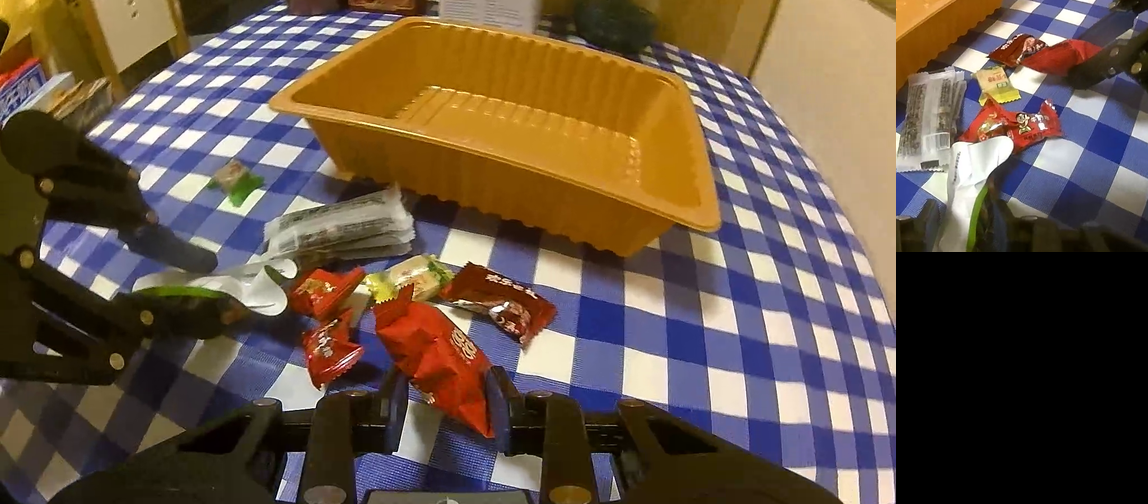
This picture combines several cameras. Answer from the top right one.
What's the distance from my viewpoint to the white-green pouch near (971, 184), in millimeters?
153 millimeters, roughly.

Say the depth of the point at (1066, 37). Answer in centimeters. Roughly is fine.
27 centimeters from the camera.

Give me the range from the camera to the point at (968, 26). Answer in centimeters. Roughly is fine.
28 centimeters or so.

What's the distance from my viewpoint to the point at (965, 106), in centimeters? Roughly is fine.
That's 23 centimeters.

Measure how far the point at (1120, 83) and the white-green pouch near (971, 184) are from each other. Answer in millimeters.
About 156 millimeters, straight-line.

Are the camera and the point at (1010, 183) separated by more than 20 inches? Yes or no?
No.

